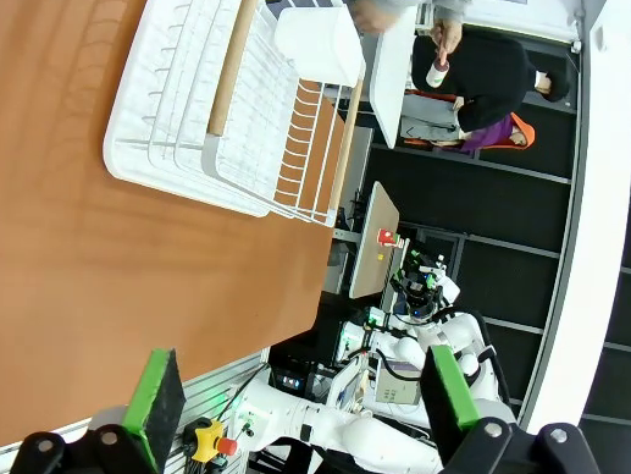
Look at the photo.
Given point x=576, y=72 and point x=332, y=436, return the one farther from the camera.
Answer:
point x=576, y=72
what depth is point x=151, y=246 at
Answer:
around 50.7 centimetres
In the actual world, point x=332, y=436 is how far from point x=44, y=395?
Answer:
around 81.7 centimetres
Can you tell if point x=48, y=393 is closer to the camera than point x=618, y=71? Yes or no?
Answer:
yes
